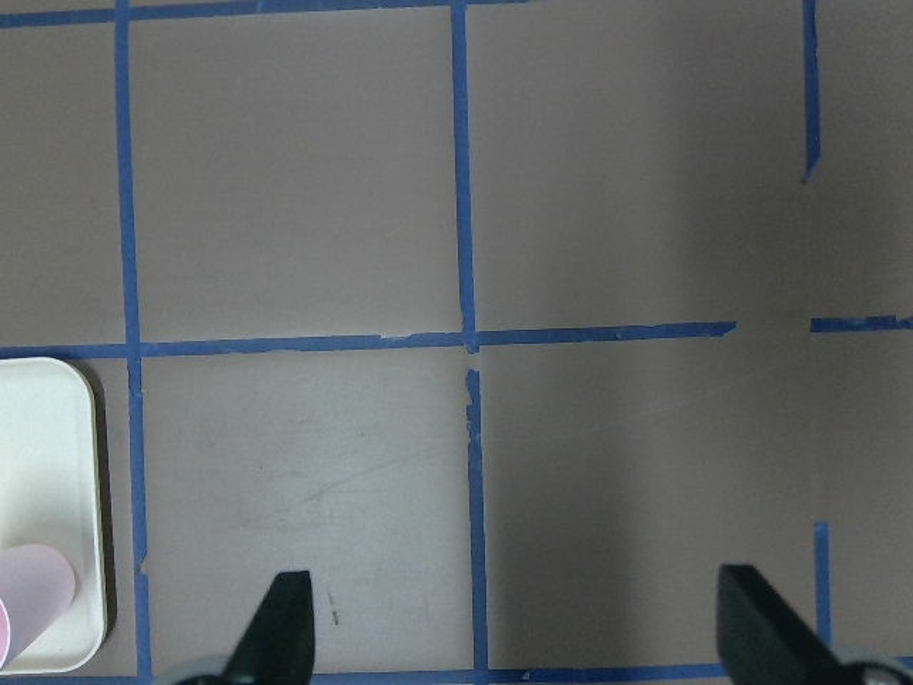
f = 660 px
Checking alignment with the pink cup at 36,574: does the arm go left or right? Left.
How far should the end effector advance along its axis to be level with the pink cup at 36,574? Around 26.0 centimeters.
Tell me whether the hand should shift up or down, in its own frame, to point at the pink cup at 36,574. Down.
